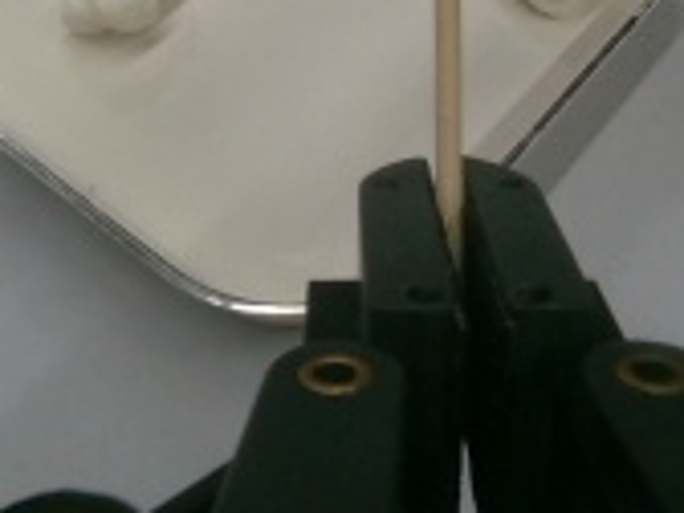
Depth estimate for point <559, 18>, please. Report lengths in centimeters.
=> 19.9
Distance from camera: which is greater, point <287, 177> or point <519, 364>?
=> point <287, 177>
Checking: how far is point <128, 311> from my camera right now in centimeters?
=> 16.0
